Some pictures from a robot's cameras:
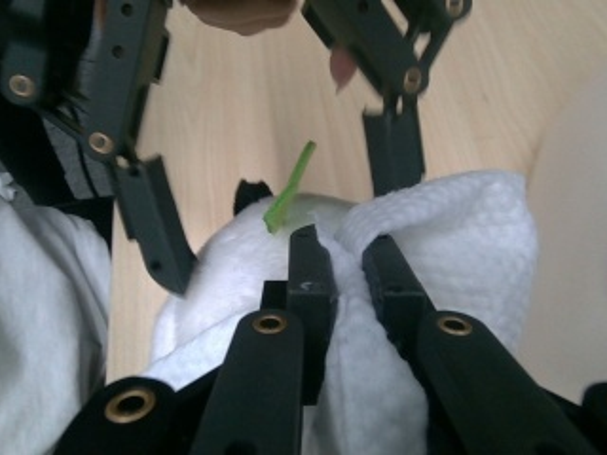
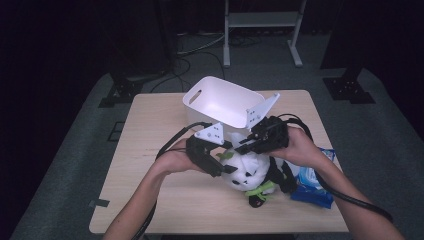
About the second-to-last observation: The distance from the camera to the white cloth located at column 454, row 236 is 4.1 inches.
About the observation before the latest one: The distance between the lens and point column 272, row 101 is 15.3 inches.
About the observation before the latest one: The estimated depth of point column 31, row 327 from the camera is 13.9 inches.
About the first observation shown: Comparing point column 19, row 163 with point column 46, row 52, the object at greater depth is point column 19, row 163.
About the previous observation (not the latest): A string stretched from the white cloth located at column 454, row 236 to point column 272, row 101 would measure 12.4 inches.
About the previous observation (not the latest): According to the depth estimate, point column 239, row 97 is 15.3 inches from the camera.
